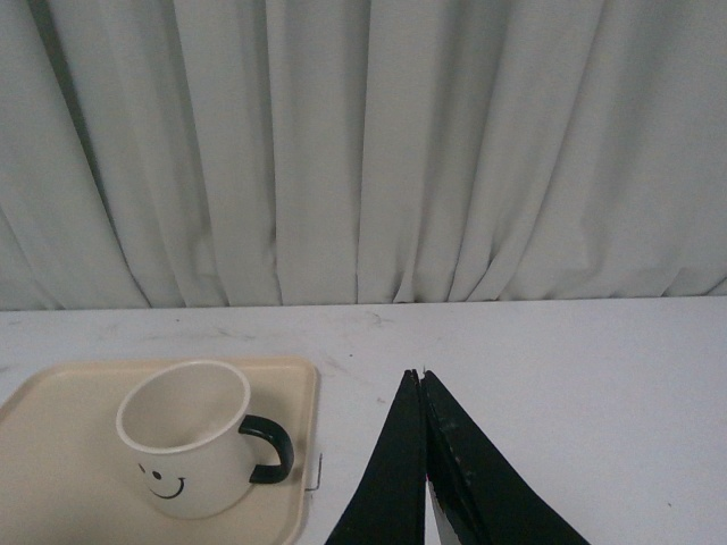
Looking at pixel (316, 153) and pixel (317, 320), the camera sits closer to pixel (316, 153).
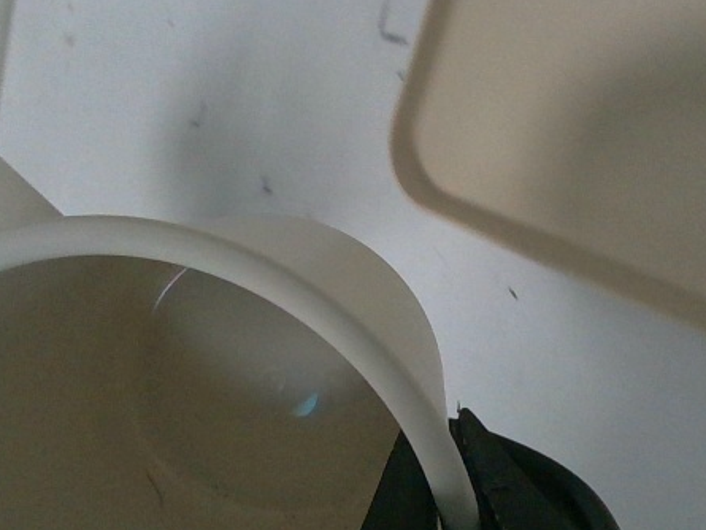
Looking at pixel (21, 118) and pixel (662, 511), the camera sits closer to pixel (662, 511).
